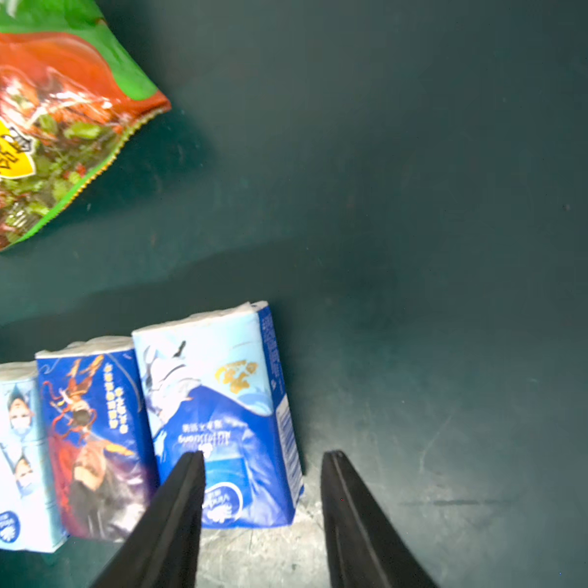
**Question:** Q: lateral offset of the outermost pack seen at (222, 406) from the end effector's fingertips. I need it in cm. A rough figure will do.
**Answer:** left: 1 cm

**Question:** Along the viewing direction, how far away is the outermost pack seen at (222, 406)?
[A] 25 cm
[B] 12 cm
[C] 53 cm
**Answer:** [B] 12 cm

